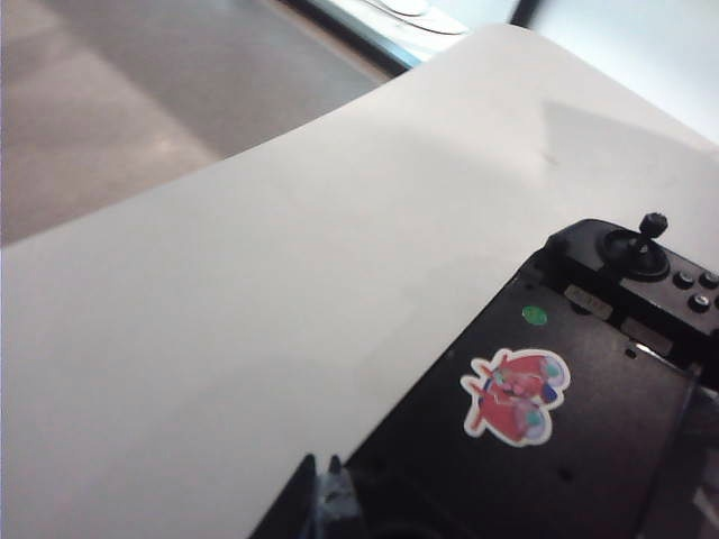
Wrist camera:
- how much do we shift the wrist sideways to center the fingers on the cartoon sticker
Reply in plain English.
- The lateral shift required before the jaws line up with the cartoon sticker is 6cm to the right.
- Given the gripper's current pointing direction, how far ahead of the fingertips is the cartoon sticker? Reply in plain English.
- Along the tool axis, the cartoon sticker sits beyond the tool tip by 8cm.
